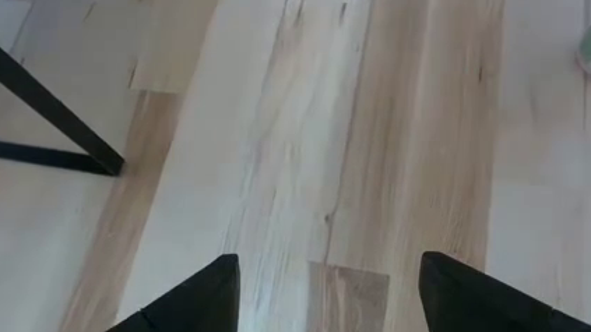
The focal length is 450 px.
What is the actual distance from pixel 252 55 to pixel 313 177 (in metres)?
0.091

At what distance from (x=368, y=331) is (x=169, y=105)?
172 mm

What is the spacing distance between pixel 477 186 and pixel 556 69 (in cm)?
8.6

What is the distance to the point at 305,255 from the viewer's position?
0.230 meters

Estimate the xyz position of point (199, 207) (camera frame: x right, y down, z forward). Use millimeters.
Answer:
(-53, 23, 246)

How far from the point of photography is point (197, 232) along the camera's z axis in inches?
9.47

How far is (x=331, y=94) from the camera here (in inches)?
10.49

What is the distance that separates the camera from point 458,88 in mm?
260

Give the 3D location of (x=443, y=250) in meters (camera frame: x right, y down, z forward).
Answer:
(0.074, 0.042, 0.225)

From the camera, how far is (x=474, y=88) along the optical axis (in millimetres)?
259

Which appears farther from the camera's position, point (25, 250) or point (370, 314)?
point (25, 250)

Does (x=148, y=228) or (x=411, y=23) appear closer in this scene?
(x=148, y=228)

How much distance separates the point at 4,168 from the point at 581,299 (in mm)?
321

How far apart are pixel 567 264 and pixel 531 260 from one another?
17 mm

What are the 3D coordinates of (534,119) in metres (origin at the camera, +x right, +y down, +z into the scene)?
(0.129, -0.025, 0.248)

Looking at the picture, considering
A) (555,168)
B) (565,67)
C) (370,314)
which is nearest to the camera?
(370,314)

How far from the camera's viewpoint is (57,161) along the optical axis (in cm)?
26.7

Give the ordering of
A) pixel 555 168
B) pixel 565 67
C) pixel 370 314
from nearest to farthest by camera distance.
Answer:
pixel 370 314 → pixel 555 168 → pixel 565 67

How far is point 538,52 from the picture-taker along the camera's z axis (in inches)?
10.39

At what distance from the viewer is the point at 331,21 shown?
0.941 feet

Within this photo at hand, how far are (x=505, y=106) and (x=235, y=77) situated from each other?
0.509ft

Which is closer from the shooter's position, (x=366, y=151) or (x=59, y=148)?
(x=366, y=151)

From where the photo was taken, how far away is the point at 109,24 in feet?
1.000
